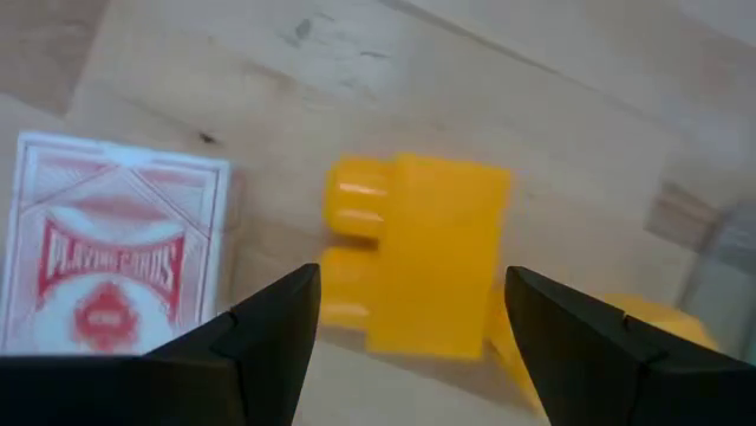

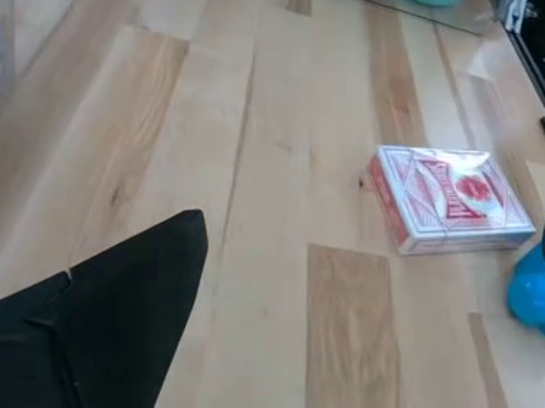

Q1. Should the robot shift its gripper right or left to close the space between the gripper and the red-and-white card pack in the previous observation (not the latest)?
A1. left

